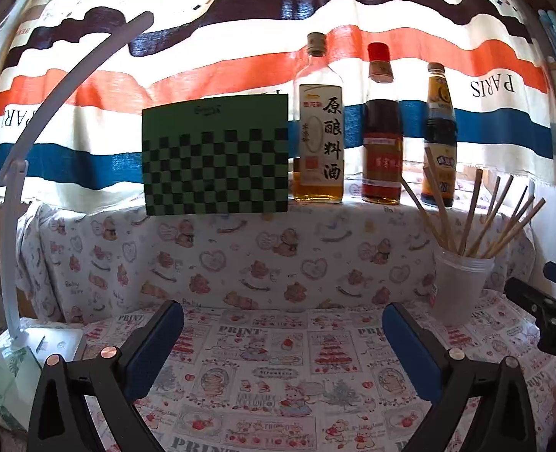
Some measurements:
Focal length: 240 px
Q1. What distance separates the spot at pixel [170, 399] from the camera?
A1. 0.155 m.

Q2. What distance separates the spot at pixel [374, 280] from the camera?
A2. 0.309 m.

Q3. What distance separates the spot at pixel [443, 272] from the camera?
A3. 0.248 m.

